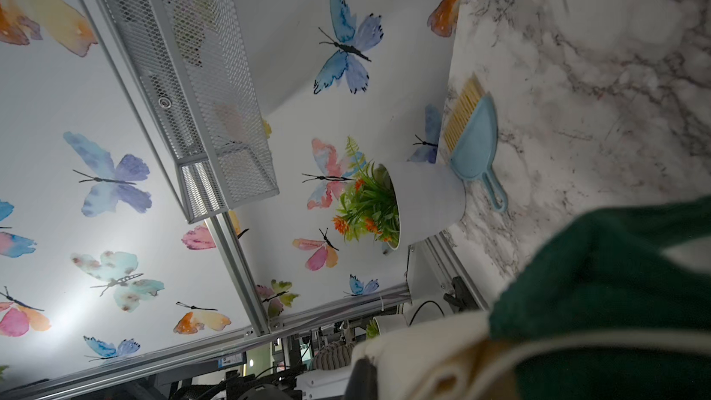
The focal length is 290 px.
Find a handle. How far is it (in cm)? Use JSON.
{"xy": [489, 179], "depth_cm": 36.7}
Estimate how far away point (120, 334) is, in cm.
61.2
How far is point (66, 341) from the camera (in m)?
0.58
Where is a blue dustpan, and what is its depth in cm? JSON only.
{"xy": [472, 156], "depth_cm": 39.3}
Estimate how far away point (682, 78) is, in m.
0.18
